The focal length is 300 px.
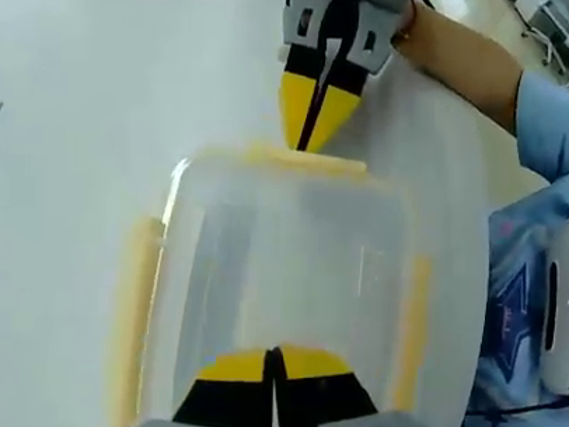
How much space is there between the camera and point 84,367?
0.169 metres

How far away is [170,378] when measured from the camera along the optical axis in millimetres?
178

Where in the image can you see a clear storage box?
(275, 266)

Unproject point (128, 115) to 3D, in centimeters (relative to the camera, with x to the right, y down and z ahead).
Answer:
(-14.0, -8.8, 22.9)

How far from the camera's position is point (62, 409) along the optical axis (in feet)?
0.501

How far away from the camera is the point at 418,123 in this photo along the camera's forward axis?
258 mm

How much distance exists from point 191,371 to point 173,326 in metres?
0.035

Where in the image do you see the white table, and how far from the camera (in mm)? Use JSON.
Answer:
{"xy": [65, 84], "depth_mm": 233}

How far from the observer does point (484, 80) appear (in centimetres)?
24.2

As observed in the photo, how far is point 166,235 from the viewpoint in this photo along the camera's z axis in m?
0.206

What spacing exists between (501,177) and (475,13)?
61.10 inches

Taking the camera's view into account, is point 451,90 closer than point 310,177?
No

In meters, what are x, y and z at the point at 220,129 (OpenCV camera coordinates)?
(-0.052, -0.069, 0.233)

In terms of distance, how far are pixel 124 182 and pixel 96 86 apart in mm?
123

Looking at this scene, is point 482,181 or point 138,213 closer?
point 138,213

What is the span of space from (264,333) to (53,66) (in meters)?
0.369

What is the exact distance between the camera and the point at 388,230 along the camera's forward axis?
0.737ft

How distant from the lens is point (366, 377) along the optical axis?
192 mm

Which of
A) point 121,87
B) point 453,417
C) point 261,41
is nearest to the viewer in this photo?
point 453,417
